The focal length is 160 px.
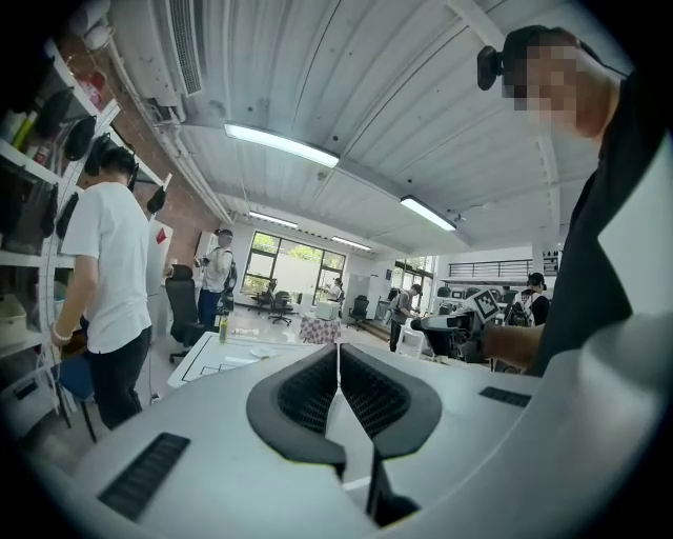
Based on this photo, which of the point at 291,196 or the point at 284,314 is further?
the point at 284,314

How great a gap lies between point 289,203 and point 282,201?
0.183m

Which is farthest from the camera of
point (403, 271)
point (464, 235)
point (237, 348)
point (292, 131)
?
point (403, 271)

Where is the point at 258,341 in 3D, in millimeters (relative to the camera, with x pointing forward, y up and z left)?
(1028, -553, 589)

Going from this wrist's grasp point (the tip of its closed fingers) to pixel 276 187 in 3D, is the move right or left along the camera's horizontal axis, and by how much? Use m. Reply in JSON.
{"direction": "left", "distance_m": 1.314}

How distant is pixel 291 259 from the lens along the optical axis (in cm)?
538.6

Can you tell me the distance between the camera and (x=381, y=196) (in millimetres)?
2725

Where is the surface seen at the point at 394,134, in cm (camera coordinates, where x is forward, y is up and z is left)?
(142.5, 147.1, -62.4)

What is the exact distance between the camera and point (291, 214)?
3.648m

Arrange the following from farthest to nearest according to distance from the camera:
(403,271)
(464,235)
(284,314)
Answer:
(403,271), (284,314), (464,235)

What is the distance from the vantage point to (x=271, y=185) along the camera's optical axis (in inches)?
115.12

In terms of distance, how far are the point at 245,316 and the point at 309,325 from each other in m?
2.542

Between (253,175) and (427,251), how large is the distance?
16.158ft

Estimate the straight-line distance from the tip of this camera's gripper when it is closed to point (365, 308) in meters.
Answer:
5.646

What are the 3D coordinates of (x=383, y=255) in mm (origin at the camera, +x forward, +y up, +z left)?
(5309, 365, -1512)

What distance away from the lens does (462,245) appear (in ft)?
11.781

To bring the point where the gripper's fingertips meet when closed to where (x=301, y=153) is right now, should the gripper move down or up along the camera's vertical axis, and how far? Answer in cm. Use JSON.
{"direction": "up", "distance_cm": 127.6}

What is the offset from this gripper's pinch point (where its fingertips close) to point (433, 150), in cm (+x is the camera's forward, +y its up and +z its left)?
(136.1, 142.4, -111.1)

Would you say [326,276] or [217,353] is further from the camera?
[326,276]

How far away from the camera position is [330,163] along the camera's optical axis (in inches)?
63.83

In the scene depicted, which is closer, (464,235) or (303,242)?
(464,235)

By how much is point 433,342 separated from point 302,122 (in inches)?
88.70

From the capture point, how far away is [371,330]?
16.825 feet

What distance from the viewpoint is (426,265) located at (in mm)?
5295

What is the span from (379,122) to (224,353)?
236.4 cm

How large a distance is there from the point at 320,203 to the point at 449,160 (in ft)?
8.596

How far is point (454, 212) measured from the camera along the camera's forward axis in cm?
254.3
